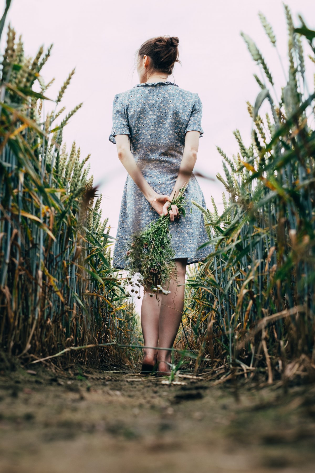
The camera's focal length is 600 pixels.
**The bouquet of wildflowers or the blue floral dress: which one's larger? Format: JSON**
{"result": "blue floral dress"}

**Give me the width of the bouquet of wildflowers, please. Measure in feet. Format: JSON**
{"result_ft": 0.7}

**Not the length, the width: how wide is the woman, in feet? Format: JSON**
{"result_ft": 1.1}

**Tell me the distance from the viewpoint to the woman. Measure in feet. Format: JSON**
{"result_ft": 9.5}

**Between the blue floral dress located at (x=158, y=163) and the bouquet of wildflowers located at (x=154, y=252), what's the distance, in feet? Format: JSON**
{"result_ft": 1.5}

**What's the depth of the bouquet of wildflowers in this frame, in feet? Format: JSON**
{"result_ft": 9.1}

